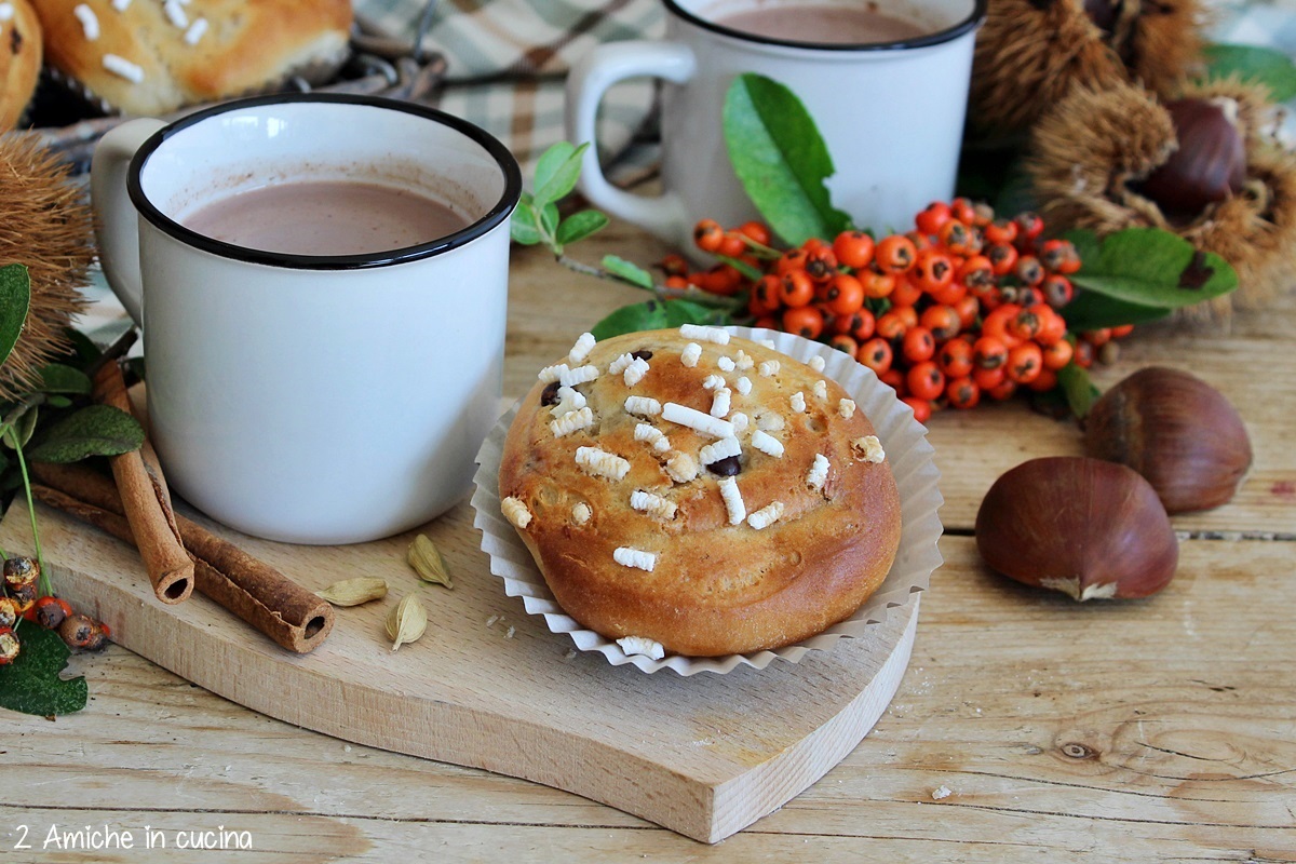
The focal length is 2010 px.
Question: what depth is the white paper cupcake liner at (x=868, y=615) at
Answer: 15.4 inches

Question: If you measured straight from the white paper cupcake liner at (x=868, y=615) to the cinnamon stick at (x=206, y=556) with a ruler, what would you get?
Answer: 5.2 inches

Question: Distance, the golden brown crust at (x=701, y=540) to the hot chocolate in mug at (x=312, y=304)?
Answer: 3.4 inches

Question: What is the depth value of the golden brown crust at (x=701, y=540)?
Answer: 15.0 inches

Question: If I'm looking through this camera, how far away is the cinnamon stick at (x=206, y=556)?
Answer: 15.9 inches

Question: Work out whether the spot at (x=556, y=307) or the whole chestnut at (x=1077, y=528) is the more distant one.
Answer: The spot at (x=556, y=307)

